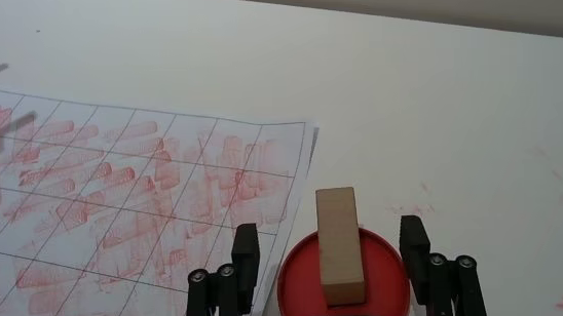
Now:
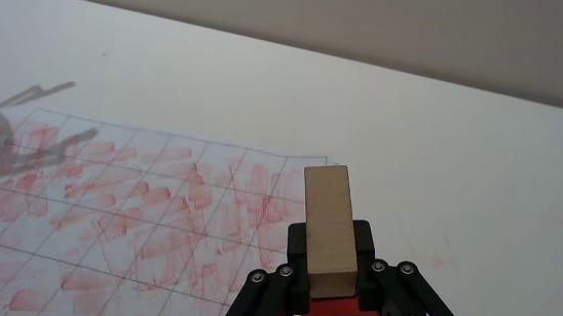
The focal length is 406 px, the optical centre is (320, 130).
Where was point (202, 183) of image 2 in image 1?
[170, 160]
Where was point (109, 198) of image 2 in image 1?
[68, 183]
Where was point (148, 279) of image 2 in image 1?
[111, 271]
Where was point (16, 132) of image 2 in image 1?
out of view
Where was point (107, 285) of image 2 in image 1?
[66, 280]
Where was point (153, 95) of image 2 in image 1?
[114, 67]
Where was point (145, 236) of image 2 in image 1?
[107, 223]
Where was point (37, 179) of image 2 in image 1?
out of view
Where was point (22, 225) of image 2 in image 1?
out of view
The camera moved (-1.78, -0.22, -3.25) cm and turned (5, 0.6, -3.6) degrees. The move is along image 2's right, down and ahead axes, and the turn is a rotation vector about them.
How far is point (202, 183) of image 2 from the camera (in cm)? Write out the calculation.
Match in image 1: (170, 160)
Lens distortion: small
Corrected for the turn = (170, 160) rotated by (-5, -0.6, 3.6) degrees = (161, 186)
Disparity in x = 161 - 202 = -41 px
Pixels from centre = 161 - 320 = -159 px
Depth = (focal length * move right - pixels from centre * move ahead) / disparity = (406 * (-1.78) - (-159) * (-3.25)) / (-41) = (-722.68 - 516.75) / (-41) = -1239.43 / (-41) = 30.2 cm
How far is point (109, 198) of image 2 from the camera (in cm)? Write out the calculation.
Match in image 1: (68, 183)
Lens distortion: small
Corrected for the turn = (68, 183) rotated by (-5, -0.6, 3.6) degrees = (55, 203)
Disparity in x = 55 - 109 = -54 px
Pixels from centre = 55 - 320 = -265 px
Depth = (focal length * move right - pixels from centre * move ahead) / disparity = (406 * (-1.78) - (-265) * (-3.25)) / (-54) = (-722.68 - 861.25) / (-54) = -1583.93 / (-54) = 29.3 cm
